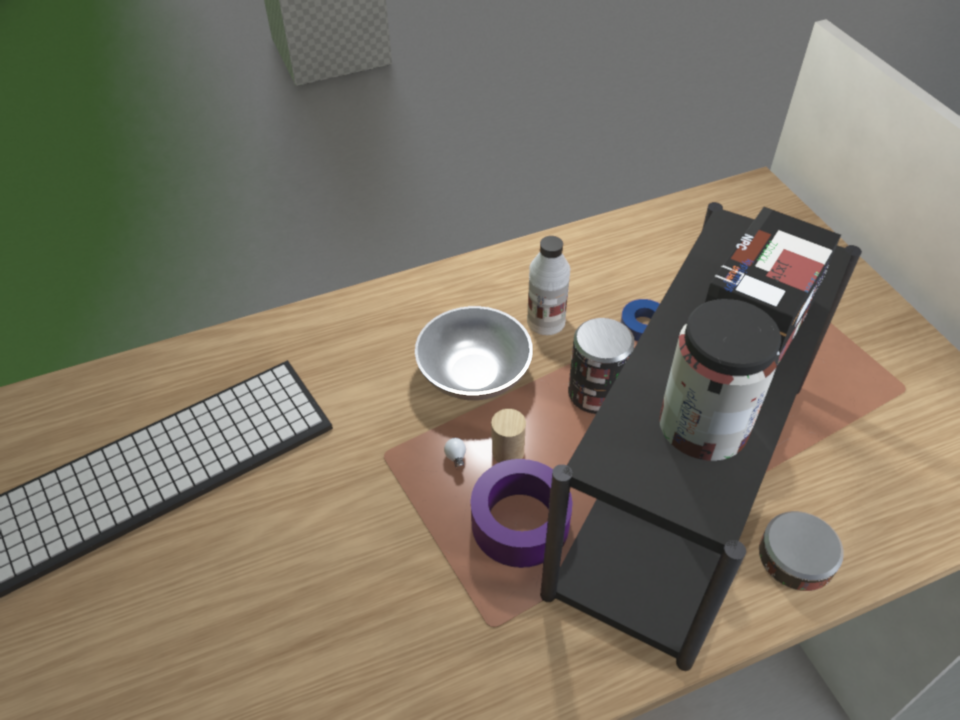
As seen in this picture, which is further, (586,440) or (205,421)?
(205,421)

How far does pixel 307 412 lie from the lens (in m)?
1.089

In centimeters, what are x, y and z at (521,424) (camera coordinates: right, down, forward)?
(4.9, 7.7, 101.7)

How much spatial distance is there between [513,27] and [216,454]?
3.026 metres

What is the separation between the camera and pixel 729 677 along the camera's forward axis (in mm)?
1825

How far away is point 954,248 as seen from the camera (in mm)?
1153

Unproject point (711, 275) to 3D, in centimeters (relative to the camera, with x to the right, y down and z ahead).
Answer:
(24.8, -9.1, 91.6)

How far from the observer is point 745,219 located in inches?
38.39

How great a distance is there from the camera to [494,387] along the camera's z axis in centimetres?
112.5

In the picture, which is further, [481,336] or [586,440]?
[481,336]

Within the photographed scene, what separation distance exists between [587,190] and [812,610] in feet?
7.055

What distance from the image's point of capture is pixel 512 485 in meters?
1.006

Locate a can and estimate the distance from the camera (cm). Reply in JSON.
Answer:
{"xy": [597, 361], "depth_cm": 102.0}

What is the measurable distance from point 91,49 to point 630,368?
11.397 ft

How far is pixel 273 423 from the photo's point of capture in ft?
3.536

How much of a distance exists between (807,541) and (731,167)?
2.274m

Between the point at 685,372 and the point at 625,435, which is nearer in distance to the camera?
the point at 685,372

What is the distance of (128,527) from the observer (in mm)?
989

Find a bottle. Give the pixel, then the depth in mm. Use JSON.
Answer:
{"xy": [548, 288], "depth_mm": 1125}
